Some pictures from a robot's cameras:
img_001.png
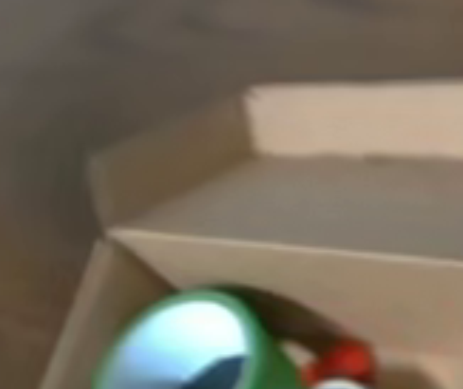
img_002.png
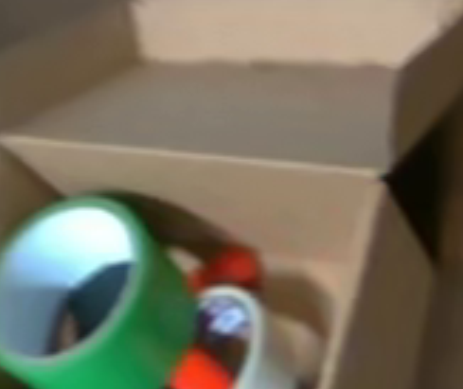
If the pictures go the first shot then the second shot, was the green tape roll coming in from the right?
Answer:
yes
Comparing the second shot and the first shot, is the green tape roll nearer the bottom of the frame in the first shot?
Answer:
yes
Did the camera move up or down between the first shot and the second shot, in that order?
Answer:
down
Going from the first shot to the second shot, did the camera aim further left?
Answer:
no
